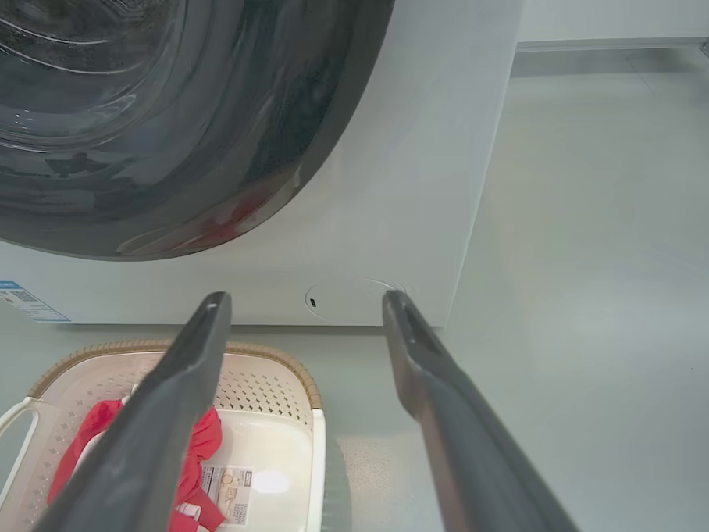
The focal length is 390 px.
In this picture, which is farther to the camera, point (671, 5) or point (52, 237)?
point (671, 5)

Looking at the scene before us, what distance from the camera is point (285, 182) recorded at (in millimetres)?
277

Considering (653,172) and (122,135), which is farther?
(653,172)

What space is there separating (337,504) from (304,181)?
33.4 centimetres

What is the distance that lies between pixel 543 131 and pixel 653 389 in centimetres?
53.6

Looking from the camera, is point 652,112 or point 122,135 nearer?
point 122,135

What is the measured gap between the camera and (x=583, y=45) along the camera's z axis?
829mm

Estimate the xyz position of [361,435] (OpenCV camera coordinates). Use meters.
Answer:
(0.008, 0.198, 0.437)

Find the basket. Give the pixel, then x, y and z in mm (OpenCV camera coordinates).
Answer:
[272, 443], at (-94, 204, 419)

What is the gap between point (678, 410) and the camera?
42.9 centimetres

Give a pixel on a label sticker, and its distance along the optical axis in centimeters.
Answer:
(226, 490), 38.6 centimeters

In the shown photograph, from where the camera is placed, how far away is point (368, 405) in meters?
0.462

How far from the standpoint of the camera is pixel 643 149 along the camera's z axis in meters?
0.734

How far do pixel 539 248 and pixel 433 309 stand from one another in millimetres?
238

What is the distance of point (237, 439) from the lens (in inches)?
16.65

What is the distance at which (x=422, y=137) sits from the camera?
0.292m

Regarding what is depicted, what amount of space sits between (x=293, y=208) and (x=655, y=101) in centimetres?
87.6

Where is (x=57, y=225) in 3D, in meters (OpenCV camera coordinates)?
(-0.260, -0.037, 0.312)

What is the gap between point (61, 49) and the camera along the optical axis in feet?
0.903
